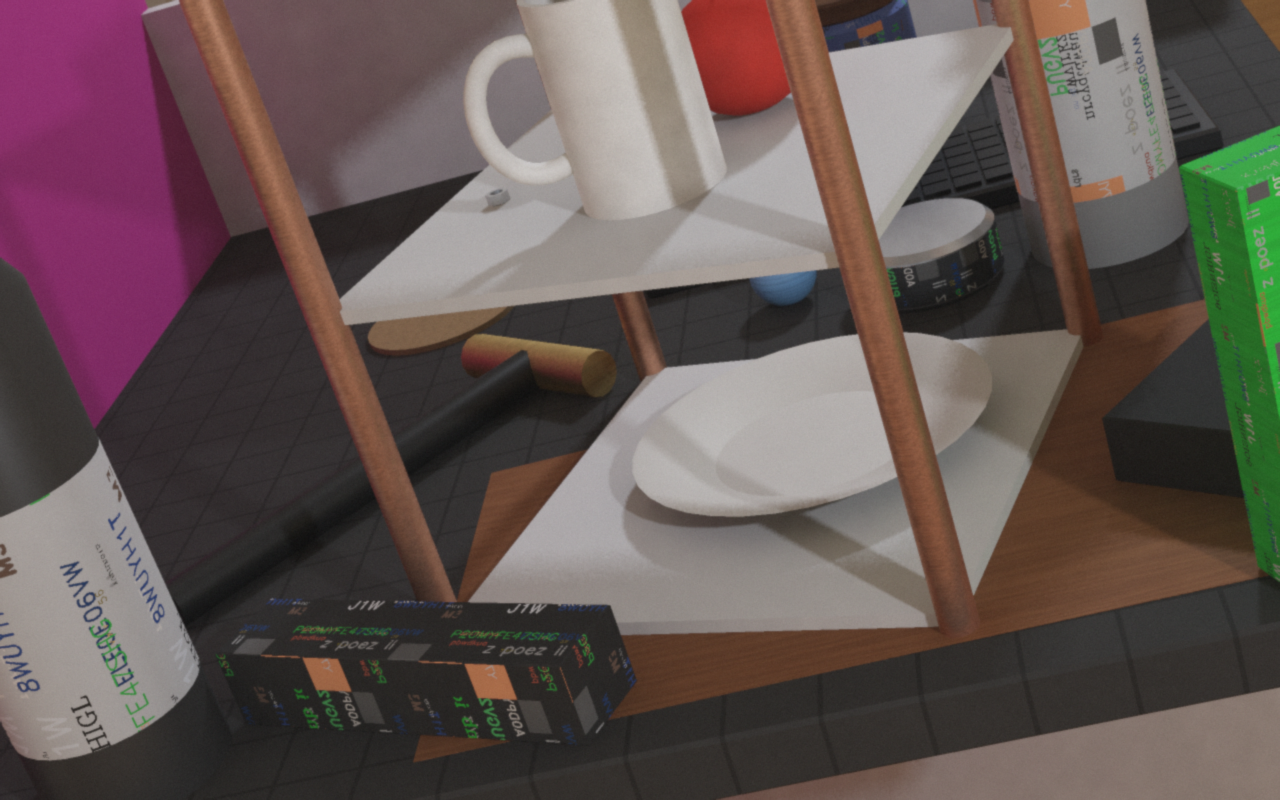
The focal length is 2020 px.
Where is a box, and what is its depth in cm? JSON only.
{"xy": [431, 668], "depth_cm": 85.2}
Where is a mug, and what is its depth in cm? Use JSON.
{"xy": [608, 104], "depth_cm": 84.9}
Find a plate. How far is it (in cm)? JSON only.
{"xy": [799, 428], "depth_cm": 101.3}
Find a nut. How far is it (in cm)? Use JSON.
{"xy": [497, 197], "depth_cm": 94.2}
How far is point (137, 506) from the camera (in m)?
1.208
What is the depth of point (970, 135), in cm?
130.9
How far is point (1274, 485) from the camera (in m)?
0.761
